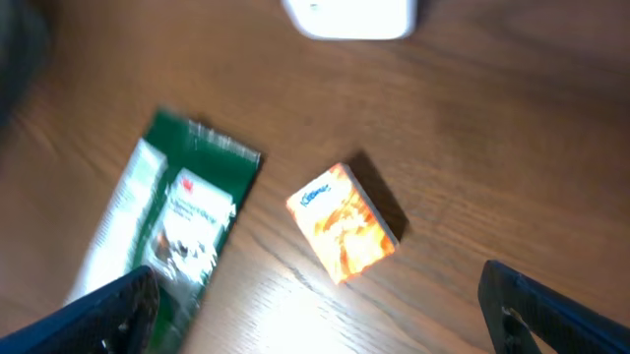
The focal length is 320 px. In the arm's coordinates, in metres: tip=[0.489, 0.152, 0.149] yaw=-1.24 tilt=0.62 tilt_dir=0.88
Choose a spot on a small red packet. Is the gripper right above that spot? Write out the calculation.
Small red packet: pixel (346, 231)
Spot straight below the gripper: (380, 243)
Offset right in the picture ≈ -0.023 m
Offset up in the picture ≈ 0.008 m
Picture right, in the arm's axes = (cos(yaw), sin(yaw)) = (cos(-1.24), sin(-1.24)) = (0.325, -0.946)
Picture up, in the arm's axes = (-sin(yaw), cos(yaw)) = (0.946, 0.325)
Move = offset right × picture right + offset up × picture up = -0.023 × (0.325, -0.946) + 0.008 × (0.946, 0.325) = (0.000, 0.024) m
New position = tip + move = (0.489, 0.152) + (0.000, 0.024) = (0.489, 0.176) m
Distance to move = √(0.000² + 0.024²) = 0.024 m
Lined up (within 0.02 m)? 0.024 ≥ 0.02, so no
